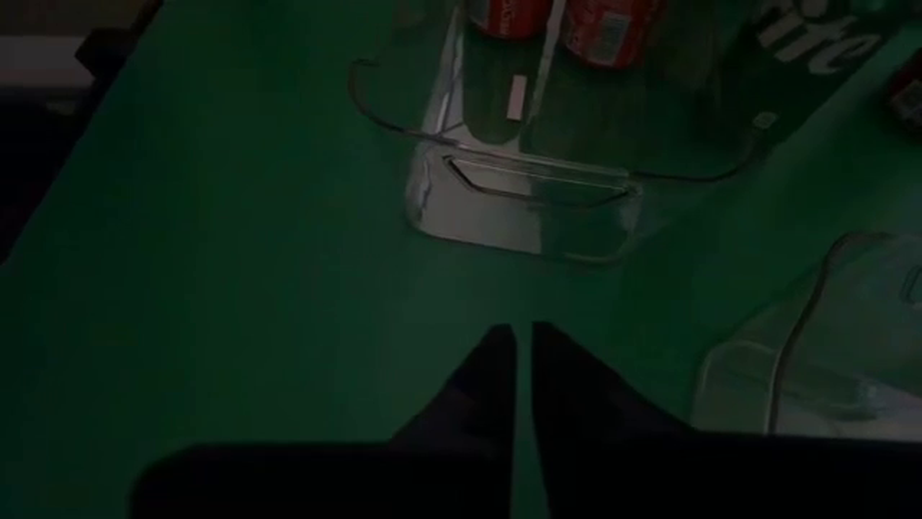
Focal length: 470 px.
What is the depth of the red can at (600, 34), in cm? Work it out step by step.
Physical size ~ 5.6 cm
Edges: (562, 34), (647, 34)
Apparent size = 647 - 562 = 85 px
Distance from the camera = focal length * physical size / apparent size = 470 * 5.6 / 85 = 31.0 cm
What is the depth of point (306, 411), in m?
0.246
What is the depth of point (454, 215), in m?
0.295
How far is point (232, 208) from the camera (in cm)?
29.3
